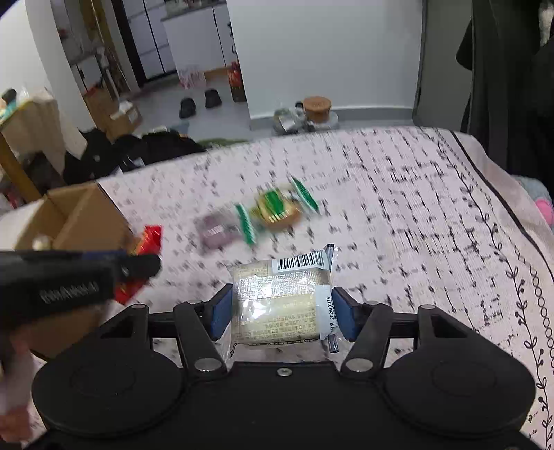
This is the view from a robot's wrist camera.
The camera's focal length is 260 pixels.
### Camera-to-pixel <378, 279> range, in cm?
22.1 centimetres.

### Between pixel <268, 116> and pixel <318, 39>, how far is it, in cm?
48.8 centimetres.

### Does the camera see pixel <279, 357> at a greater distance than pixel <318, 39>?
No.

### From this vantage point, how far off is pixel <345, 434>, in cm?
3.5 centimetres.

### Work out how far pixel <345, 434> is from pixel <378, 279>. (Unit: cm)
20.0 centimetres.

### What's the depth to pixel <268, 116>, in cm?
127.6 centimetres.

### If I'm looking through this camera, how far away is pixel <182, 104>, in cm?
155.4 centimetres.

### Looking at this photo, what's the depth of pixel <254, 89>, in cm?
117.5 centimetres.

